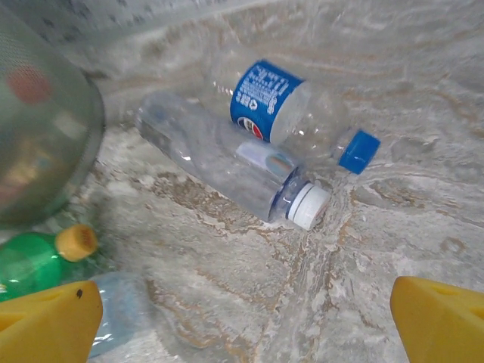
| lateral correction for the green bottle @ (x=35, y=260) | left |
| the green bottle @ (x=35, y=260) depth along approach from the fingertips | 13 cm |
